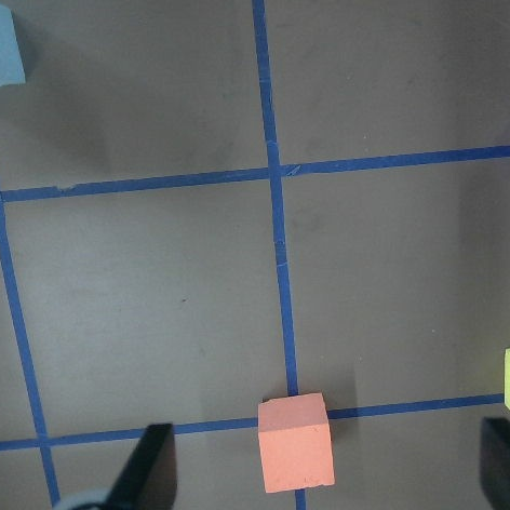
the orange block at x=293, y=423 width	0.061 m.
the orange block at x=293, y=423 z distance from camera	0.436 m.
